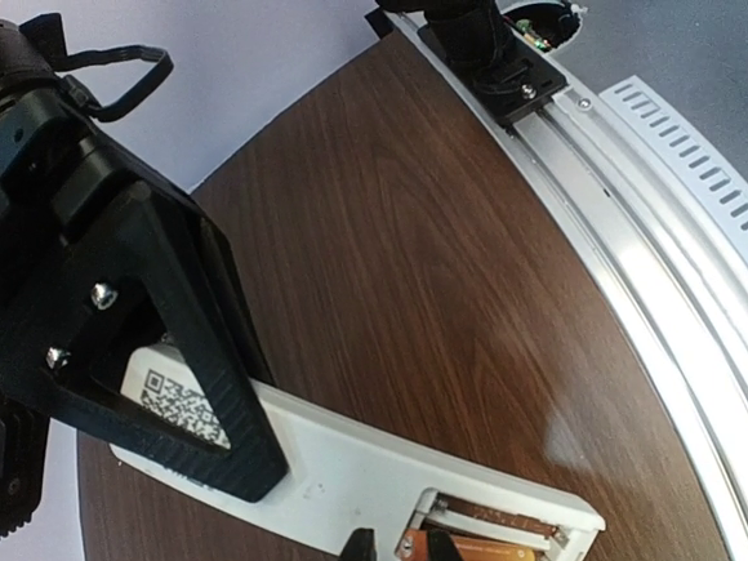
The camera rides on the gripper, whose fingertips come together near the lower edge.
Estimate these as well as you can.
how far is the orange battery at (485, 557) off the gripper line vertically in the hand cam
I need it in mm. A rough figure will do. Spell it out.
eighteen millimetres down
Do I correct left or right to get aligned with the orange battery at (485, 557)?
right
